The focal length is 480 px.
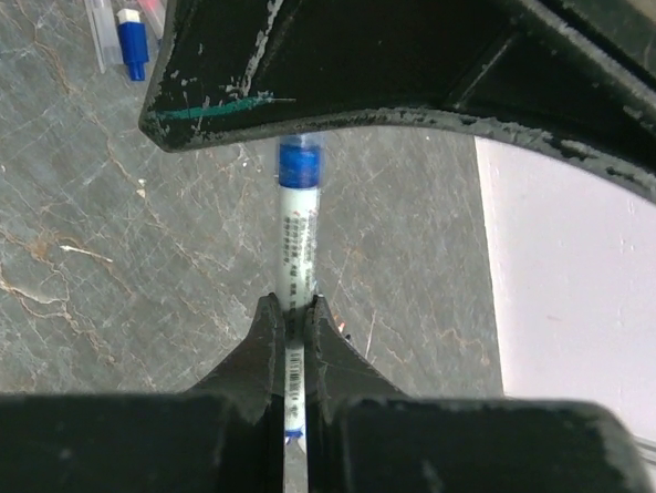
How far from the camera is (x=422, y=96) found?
8.9 cm

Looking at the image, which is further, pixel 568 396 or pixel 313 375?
pixel 568 396

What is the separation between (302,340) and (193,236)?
10.36 inches

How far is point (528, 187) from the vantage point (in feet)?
2.29

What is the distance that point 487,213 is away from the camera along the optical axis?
29.18 inches

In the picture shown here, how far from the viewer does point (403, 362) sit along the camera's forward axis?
0.60 metres

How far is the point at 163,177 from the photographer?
326mm

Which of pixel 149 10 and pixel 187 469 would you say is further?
pixel 149 10

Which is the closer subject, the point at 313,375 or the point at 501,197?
the point at 313,375

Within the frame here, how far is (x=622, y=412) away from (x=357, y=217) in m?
0.59

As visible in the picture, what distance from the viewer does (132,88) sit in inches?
11.92

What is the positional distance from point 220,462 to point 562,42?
0.07 meters

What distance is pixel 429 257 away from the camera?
24.29 inches

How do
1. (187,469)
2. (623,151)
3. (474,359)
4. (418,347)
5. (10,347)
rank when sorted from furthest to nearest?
(474,359), (418,347), (10,347), (623,151), (187,469)

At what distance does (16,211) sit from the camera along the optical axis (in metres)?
0.26

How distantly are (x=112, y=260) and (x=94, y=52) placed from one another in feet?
0.42

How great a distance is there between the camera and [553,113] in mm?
80

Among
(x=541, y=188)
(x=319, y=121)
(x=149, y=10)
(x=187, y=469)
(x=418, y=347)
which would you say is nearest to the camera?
(x=187, y=469)

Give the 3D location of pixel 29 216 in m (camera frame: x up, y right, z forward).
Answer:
(0.017, -0.171, 0.264)

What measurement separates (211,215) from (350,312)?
0.665 feet

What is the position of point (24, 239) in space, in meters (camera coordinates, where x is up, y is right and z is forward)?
(0.004, -0.173, 0.263)

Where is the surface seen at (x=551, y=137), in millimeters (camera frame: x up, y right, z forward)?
(18, 36, 80)

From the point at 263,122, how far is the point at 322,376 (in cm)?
5.9
